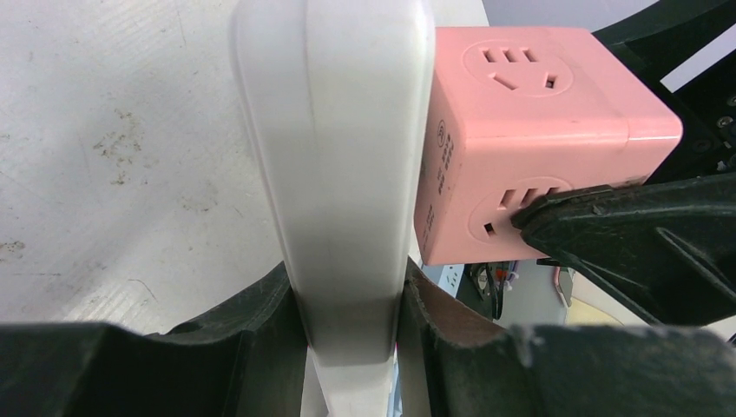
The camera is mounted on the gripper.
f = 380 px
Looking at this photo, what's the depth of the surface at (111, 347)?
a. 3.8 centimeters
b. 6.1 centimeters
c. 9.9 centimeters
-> a. 3.8 centimeters
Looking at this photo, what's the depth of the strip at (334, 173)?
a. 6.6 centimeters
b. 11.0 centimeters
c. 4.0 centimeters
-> a. 6.6 centimeters
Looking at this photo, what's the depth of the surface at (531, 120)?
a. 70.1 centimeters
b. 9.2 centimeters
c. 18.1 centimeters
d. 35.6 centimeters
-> b. 9.2 centimeters
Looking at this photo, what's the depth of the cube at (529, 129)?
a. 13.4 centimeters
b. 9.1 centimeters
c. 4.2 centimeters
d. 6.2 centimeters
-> b. 9.1 centimeters
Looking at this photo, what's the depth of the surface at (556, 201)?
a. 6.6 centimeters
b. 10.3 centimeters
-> b. 10.3 centimeters
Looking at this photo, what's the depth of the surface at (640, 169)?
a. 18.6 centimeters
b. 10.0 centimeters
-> b. 10.0 centimeters
